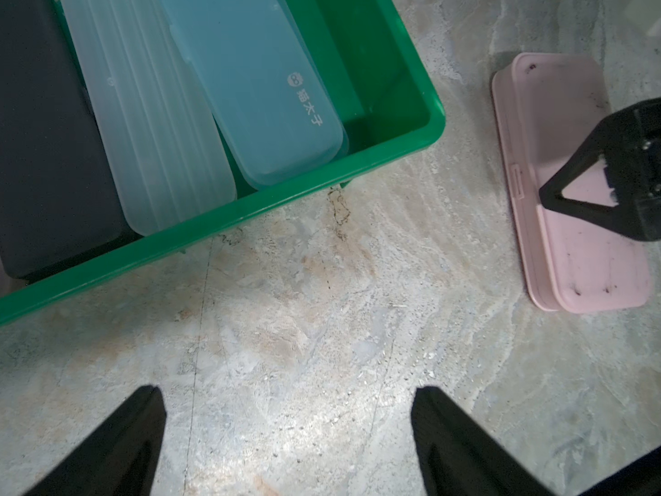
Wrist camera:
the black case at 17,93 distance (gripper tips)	9.3 in
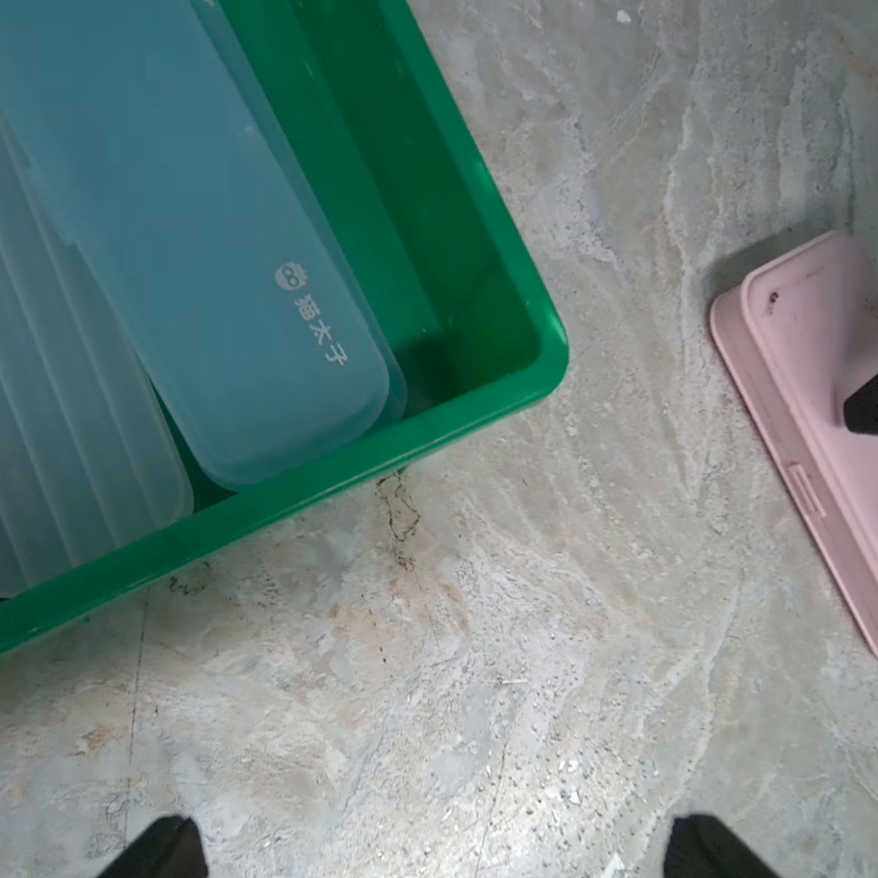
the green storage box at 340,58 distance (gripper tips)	11.2 in
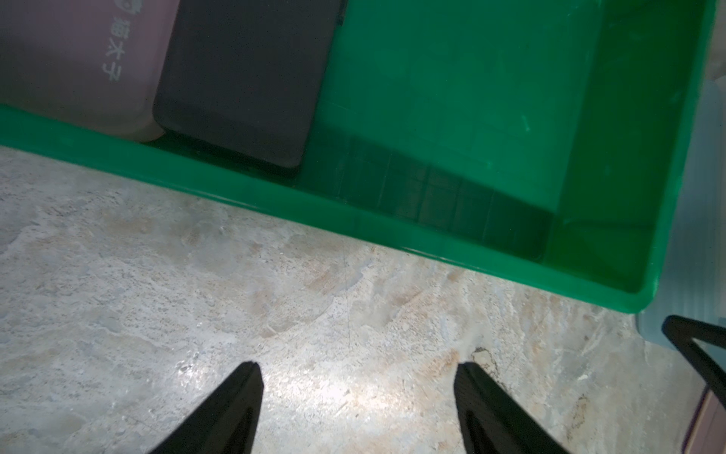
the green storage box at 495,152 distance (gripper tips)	6.6 in
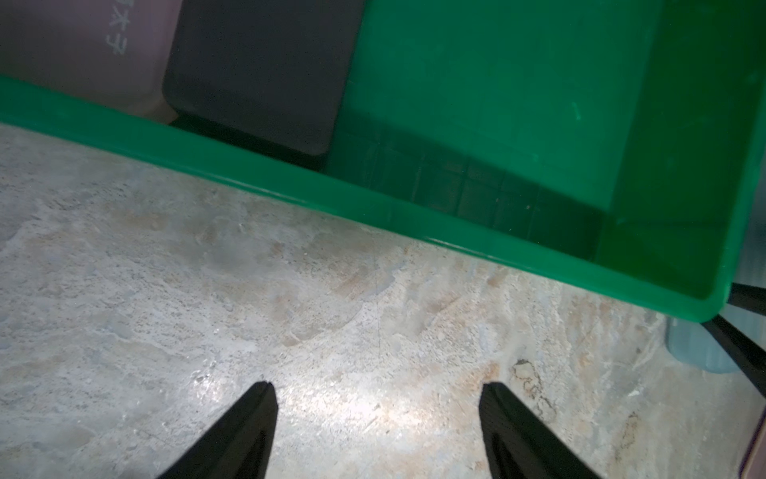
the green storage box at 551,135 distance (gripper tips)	7.1 in
